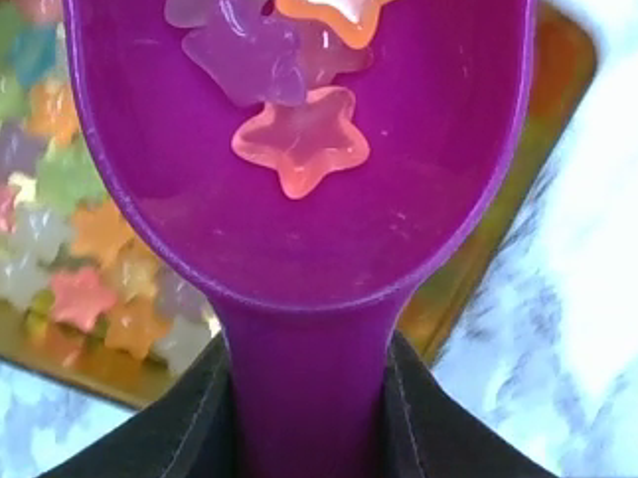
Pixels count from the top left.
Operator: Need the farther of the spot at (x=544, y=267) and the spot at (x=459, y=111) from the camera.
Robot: The spot at (x=544, y=267) sits farther back.
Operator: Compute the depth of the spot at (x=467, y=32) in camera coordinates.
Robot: Approximately 9.8 cm.
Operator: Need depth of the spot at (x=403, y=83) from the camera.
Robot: About 10.2 cm from the camera.
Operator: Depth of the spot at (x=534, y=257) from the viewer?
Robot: Looks like 31.2 cm.
